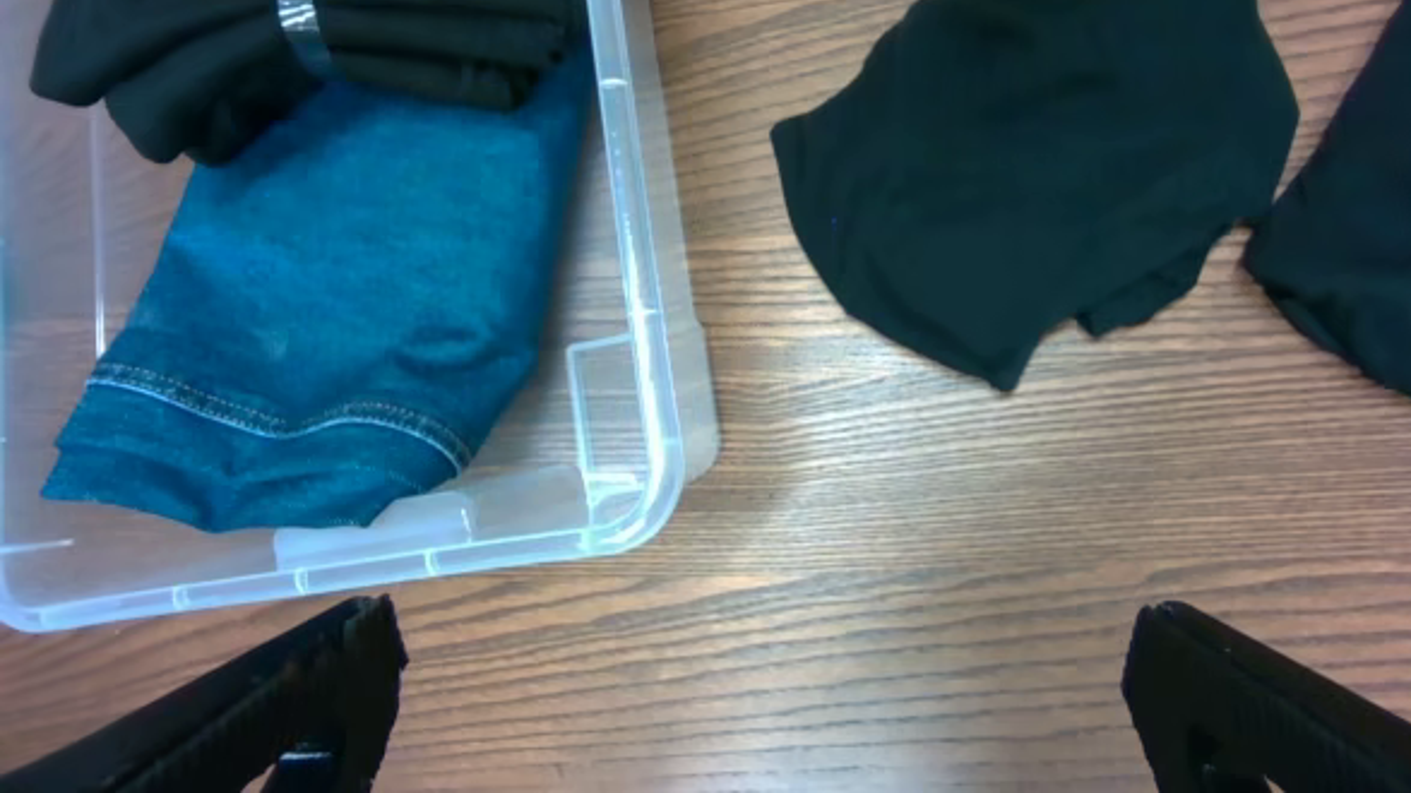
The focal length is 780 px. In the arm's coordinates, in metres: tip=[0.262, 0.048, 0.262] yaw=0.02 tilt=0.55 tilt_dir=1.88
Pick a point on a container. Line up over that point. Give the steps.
Container: at (602, 445)
Spot straight below the gripper: (867, 491)
Error right in the picture: about -0.130 m
Error up in the picture: about 0.020 m
Picture right, in the arm's axes = (cos(yaw), sin(yaw)) = (cos(0.02), sin(0.02)) = (1.000, 0.020)
Picture up, in the arm's axes = (-sin(yaw), cos(yaw)) = (-0.020, 1.000)
Move = error right * picture right + error up * picture up = -0.130 * (1.000, 0.020) + 0.020 * (-0.020, 1.000) = (-0.130, 0.017) m
Target = tip + move = (0.262, 0.048) + (-0.130, 0.017) = (0.132, 0.065) m
Distance to move = sqrt((-0.130)^2 + 0.017^2) = 0.131 m
Lined up before moving (within 0.02 m)? 0.131 >= 0.02, so no
